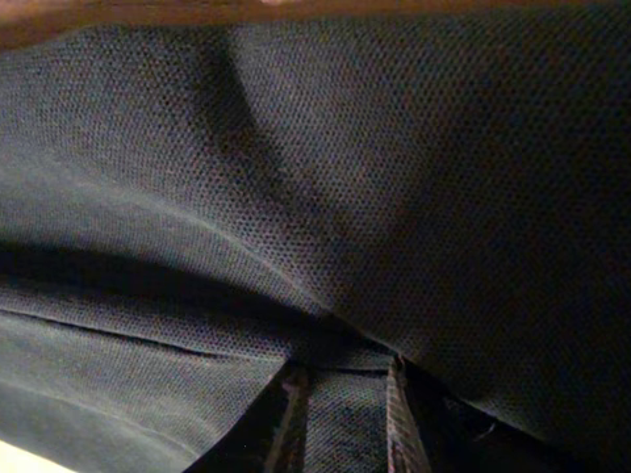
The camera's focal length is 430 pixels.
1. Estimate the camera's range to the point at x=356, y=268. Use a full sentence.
From where the picture was taken, the point at x=356, y=268 is about 77 mm away.
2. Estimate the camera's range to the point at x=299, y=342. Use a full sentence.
From where the picture was taken, the point at x=299, y=342 is about 93 mm away.
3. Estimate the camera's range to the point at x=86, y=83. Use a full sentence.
From where the picture was taken, the point at x=86, y=83 is about 86 mm away.
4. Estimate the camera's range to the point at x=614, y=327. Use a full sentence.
From where the picture was taken, the point at x=614, y=327 is about 66 mm away.
